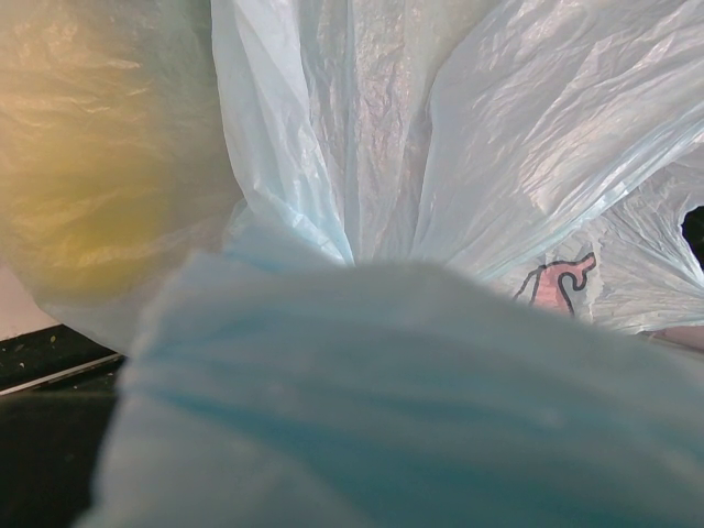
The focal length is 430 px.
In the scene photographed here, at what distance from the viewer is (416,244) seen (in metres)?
0.184

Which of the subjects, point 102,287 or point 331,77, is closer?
point 331,77

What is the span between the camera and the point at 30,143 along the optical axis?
0.578 feet

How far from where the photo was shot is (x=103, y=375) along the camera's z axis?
218 millimetres

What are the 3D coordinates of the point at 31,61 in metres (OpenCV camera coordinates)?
(-0.130, -0.084, 0.171)

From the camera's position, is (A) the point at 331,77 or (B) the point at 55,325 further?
(B) the point at 55,325

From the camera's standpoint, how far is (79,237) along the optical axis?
0.194 m

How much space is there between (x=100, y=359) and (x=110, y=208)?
0.251 ft

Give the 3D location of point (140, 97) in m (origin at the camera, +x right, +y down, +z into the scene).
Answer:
(-0.099, -0.079, 0.197)

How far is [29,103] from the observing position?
17.3cm

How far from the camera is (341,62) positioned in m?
0.162

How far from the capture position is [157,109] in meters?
0.202

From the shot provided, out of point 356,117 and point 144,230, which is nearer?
point 356,117

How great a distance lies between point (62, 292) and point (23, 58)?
0.320ft

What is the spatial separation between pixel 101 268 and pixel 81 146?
0.183 ft

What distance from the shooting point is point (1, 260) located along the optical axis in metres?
0.179

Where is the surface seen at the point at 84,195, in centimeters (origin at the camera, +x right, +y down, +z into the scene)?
(-12.2, -3.3, 19.2)

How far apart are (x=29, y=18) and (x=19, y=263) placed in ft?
0.324

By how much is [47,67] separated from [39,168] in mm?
41

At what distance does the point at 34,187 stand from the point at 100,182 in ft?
0.082

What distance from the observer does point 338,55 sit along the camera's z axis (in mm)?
161
